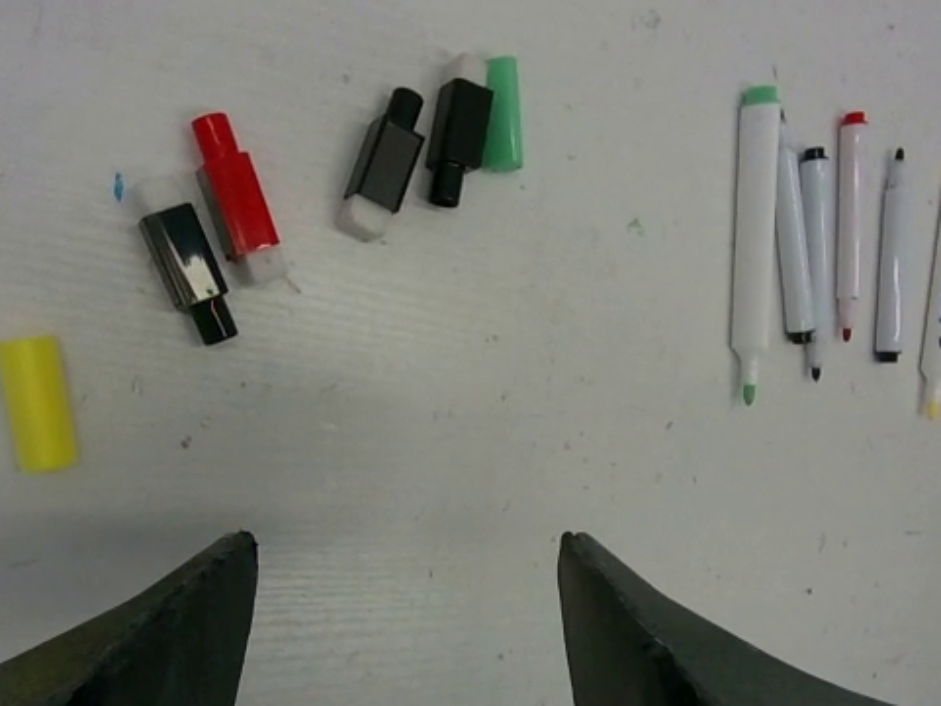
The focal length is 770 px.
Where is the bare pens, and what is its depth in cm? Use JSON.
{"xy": [851, 239], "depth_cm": 29.8}
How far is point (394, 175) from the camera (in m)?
0.20
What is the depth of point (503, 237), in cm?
23.0
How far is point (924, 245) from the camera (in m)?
0.33
